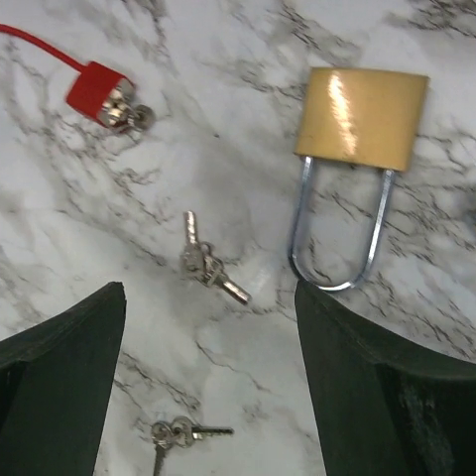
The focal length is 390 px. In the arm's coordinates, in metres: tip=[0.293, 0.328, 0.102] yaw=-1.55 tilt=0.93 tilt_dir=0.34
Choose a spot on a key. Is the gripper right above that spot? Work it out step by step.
Key: at (203, 260)
Going straight down, the gripper lands at: (272, 272)
Error right in the picture ~ -0.043 m
Error up in the picture ~ 0.007 m
Picture right, in the arm's axes = (cos(yaw), sin(yaw)) = (cos(-1.55), sin(-1.55)) = (0.021, -1.000)
Picture up, in the arm's axes = (-sin(yaw), cos(yaw)) = (1.000, 0.021)
Move = error right * picture right + error up * picture up = -0.043 * (0.021, -1.000) + 0.007 * (1.000, 0.021) = (0.006, 0.043) m
Goal = tip + move = (0.293, 0.328) + (0.006, 0.043) = (0.299, 0.371) m
Length of the move = sqrt(0.006**2 + 0.043**2) = 0.043 m
Lined up (within 0.02 m)? 0.043 >= 0.02, so no
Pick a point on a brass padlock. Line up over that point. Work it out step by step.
Brass padlock: at (361, 119)
Going straight down, the gripper lands at: (272, 272)
Error right in the picture ~ 0.052 m
Error up in the picture ~ 0.078 m
Picture right, in the arm's axes = (cos(yaw), sin(yaw)) = (cos(-1.55), sin(-1.55)) = (0.021, -1.000)
Picture up, in the arm's axes = (-sin(yaw), cos(yaw)) = (1.000, 0.021)
Move = error right * picture right + error up * picture up = 0.052 * (0.021, -1.000) + 0.078 * (1.000, 0.021) = (0.079, -0.050) m
Goal = tip + move = (0.293, 0.328) + (0.079, -0.050) = (0.372, 0.278) m
Length of the move = sqrt(0.079**2 + (-0.050)**2) = 0.093 m
Lined up to begin with (within 0.02 m)? 0.093 >= 0.02, so no
